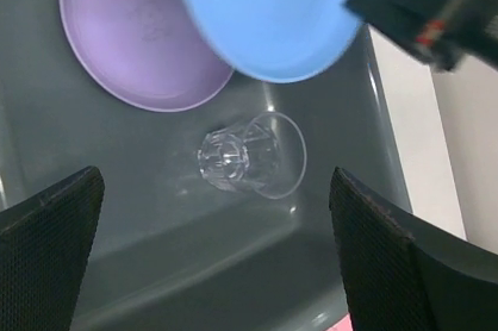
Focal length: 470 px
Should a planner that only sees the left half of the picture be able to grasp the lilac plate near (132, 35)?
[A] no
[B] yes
[B]
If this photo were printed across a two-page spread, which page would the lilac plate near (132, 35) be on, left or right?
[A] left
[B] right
[A]
